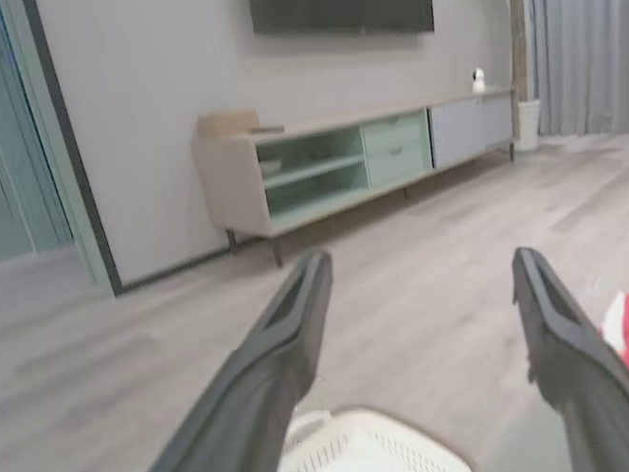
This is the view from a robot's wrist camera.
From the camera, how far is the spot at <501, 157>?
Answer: 3106 mm
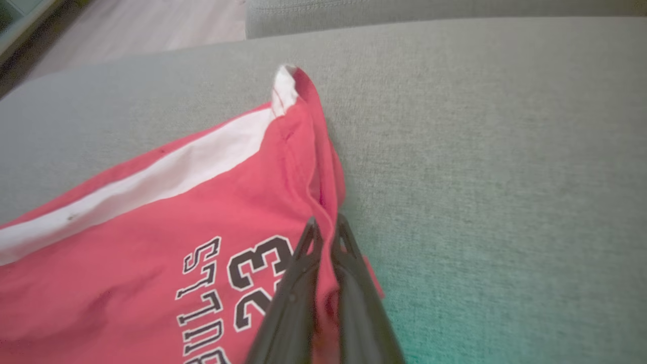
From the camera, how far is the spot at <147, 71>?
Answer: 280 mm
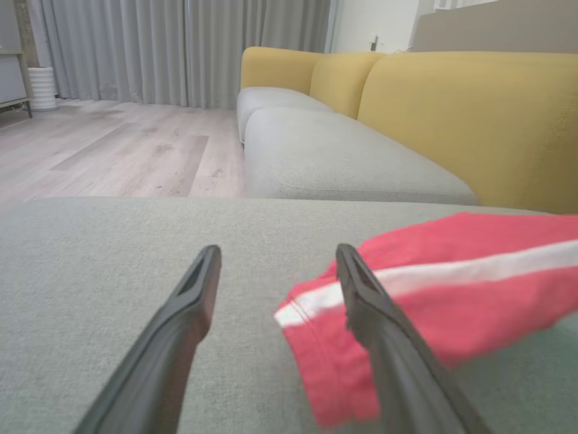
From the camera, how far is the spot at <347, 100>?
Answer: 1787 mm
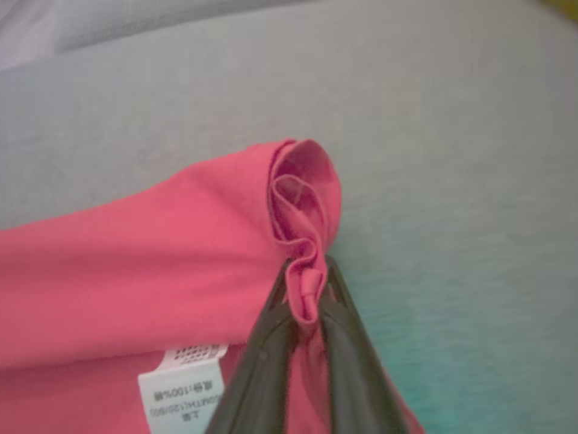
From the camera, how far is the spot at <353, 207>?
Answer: 158 mm
